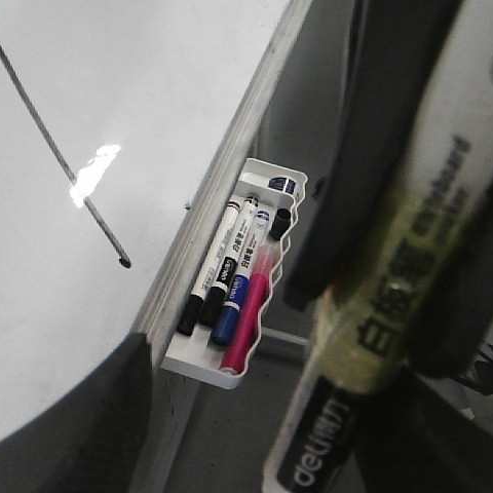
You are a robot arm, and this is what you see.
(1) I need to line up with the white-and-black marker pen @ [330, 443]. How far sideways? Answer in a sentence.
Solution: The TCP must translate sideways to align with the white-and-black marker pen @ [330, 443], by 0.015 m right.
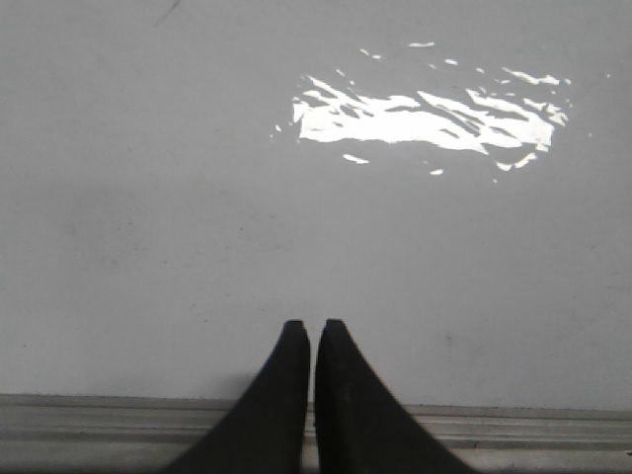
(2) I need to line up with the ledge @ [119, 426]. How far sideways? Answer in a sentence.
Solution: The TCP must translate sideways to align with the ledge @ [119, 426], by 0.054 m left.
